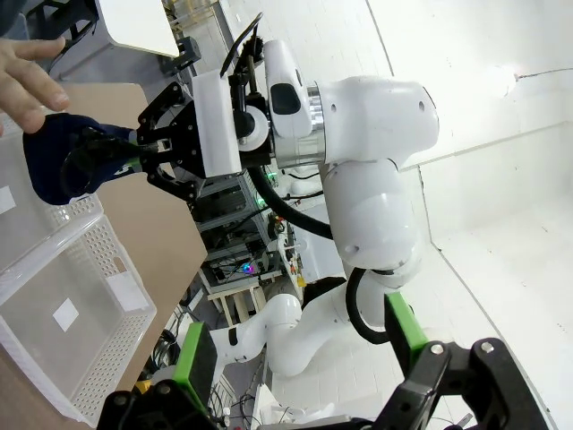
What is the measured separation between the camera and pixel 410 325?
10.5cm

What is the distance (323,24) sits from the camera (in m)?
3.138

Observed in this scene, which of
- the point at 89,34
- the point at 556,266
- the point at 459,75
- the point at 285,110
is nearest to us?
the point at 285,110

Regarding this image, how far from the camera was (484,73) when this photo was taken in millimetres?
3083

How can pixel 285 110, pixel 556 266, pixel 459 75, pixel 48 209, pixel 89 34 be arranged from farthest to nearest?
pixel 459 75 → pixel 556 266 → pixel 89 34 → pixel 48 209 → pixel 285 110

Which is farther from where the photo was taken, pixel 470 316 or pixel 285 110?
pixel 470 316

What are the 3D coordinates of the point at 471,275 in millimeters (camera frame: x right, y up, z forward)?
(2057, -577, 3063)

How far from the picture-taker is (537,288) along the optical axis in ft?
7.838

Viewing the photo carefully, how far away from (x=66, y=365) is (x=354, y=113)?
562mm

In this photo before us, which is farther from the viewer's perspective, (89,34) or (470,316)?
(470,316)

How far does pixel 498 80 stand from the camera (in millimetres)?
2962

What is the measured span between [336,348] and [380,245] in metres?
2.928

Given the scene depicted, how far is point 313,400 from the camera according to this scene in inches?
97.78

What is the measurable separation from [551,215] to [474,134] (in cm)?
154.6

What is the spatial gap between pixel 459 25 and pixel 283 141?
402.4 centimetres

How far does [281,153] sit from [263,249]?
2312mm

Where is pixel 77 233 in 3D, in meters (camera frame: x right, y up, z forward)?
(-0.329, -0.018, 0.456)

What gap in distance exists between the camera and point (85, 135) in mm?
258

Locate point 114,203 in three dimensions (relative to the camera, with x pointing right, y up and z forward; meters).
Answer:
(-0.356, 0.039, 0.633)

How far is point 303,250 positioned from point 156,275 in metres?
1.695

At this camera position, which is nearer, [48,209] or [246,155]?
[246,155]

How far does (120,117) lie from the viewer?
2.342ft

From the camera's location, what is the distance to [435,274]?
3.387 metres
